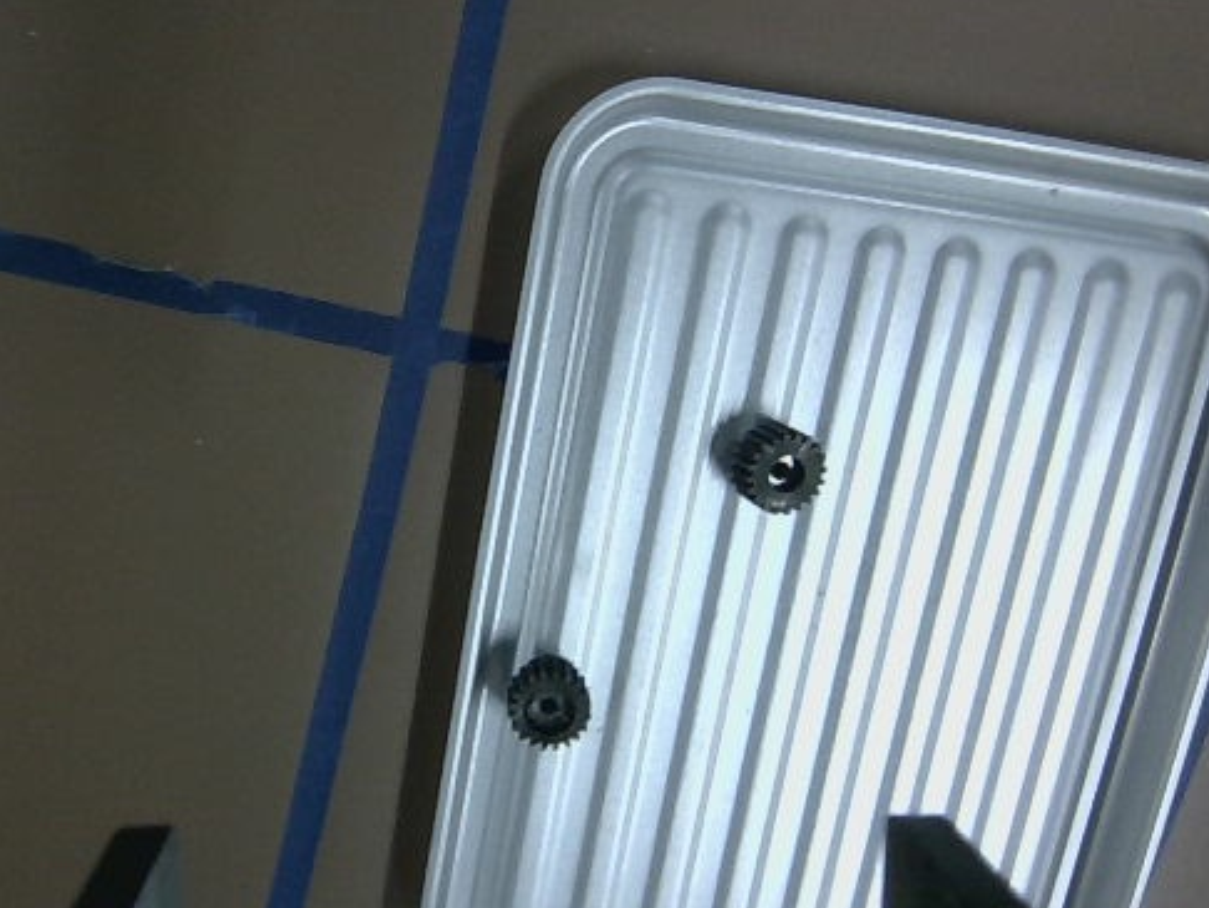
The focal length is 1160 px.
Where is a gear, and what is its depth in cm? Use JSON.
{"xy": [546, 702], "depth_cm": 30.4}
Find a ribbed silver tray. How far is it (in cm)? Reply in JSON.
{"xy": [971, 640], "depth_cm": 31.4}
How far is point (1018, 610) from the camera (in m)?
0.313
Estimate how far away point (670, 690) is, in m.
0.312
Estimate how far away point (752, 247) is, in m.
0.289
